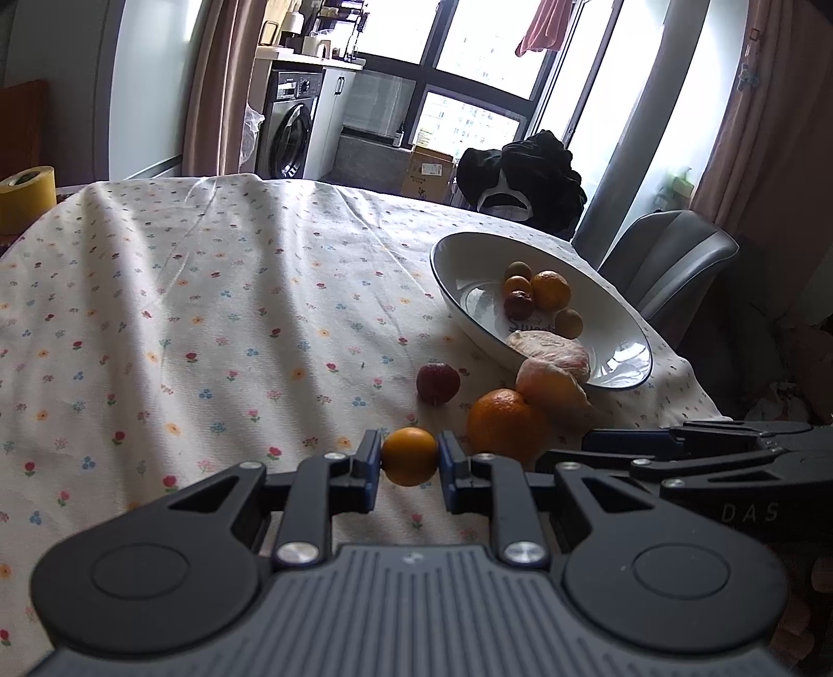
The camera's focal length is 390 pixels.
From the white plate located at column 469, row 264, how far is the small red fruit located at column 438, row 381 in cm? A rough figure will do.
16 centimetres

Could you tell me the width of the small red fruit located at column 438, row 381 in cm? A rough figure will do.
3 centimetres

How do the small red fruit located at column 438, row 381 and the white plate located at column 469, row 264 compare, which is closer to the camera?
The small red fruit

